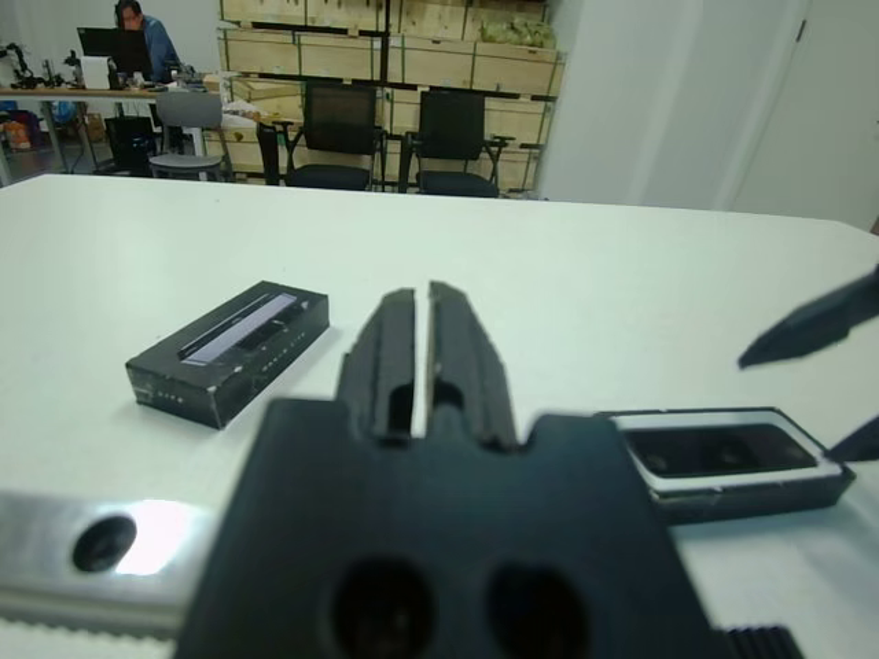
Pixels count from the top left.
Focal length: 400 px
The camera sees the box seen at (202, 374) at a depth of 19.7 centimetres.
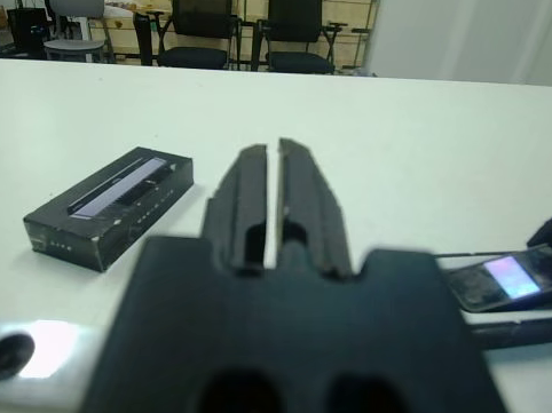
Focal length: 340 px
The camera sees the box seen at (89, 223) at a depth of 19.9 centimetres.
